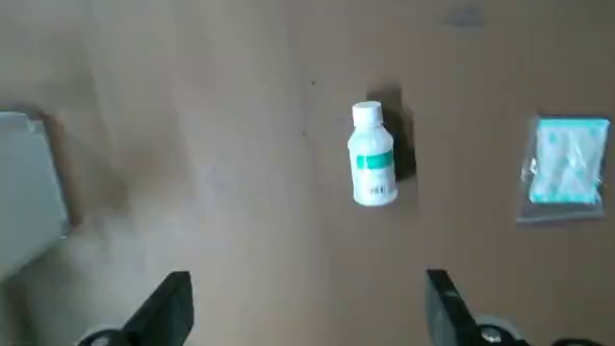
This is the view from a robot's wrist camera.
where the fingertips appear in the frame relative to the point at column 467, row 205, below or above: Below.
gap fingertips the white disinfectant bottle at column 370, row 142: 24cm.
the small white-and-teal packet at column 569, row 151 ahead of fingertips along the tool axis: 25cm.
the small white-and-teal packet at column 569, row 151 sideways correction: Right by 25cm.
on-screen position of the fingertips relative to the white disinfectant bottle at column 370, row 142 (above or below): Below.
